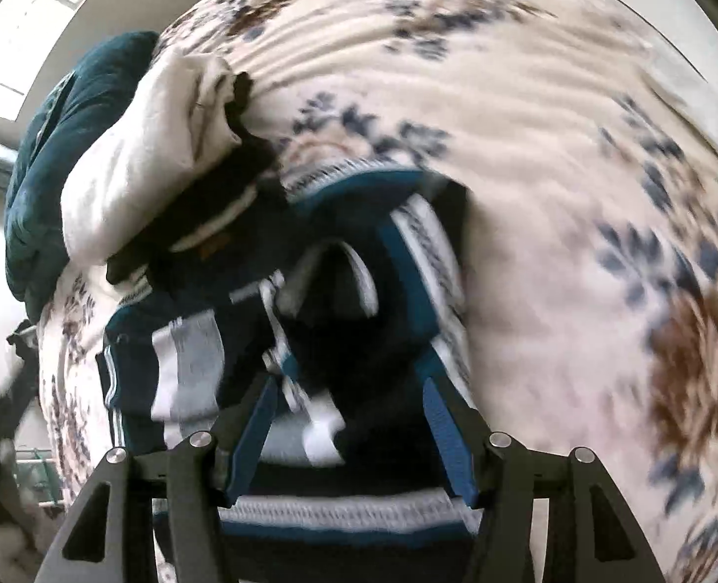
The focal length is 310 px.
quick check: the point at (574, 441) or the point at (267, 80) closer to cam?
The point at (574, 441).
i need the depth for the point at (525, 457)
6.4 centimetres.
If I'm looking through this camera, how far away is the point at (480, 262)?
19.9 centimetres.
Straight-line distance, the point at (480, 262) to the point at (430, 236)?
5.6 centimetres.
ok so the point at (421, 60) and the point at (430, 236), which one is further away from the camera in this shot
The point at (421, 60).
Estimate how far from the lens the point at (532, 83) is.
20.7 centimetres.
The point at (421, 60) and the point at (267, 80): distance?
19.8 centimetres.
